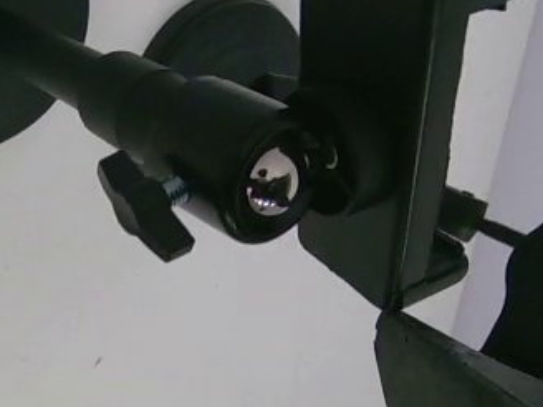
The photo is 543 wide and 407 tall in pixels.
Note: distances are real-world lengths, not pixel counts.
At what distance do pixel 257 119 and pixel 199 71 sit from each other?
183 millimetres

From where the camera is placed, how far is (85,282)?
0.330 metres

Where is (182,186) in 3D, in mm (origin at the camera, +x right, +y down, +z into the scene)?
(-19, -4, 137)

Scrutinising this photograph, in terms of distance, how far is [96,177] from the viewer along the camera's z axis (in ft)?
1.015

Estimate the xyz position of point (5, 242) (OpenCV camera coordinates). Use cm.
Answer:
(-12.3, 1.8, 28.7)

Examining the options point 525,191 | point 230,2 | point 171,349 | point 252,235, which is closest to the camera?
point 252,235

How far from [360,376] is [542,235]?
443mm

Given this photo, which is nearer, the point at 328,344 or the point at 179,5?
the point at 179,5

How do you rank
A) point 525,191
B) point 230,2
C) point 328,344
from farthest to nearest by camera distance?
point 525,191, point 328,344, point 230,2

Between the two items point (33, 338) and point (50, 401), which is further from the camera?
point (50, 401)

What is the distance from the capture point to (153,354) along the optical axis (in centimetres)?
39.5

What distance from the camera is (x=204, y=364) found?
1.433 ft

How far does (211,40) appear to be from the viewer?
0.306 metres

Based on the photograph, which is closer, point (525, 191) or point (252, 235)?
point (252, 235)

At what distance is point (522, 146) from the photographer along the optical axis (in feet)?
1.991

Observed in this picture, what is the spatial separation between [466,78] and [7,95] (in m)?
0.373

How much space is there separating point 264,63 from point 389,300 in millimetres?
186

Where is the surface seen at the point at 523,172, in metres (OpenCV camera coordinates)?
(0.223, -0.026, 0.615)

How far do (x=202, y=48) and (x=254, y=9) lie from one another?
34 mm

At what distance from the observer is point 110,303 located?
0.350 m

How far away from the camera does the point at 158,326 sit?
387 mm

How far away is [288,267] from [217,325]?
6.7 cm

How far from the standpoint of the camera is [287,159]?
137 mm
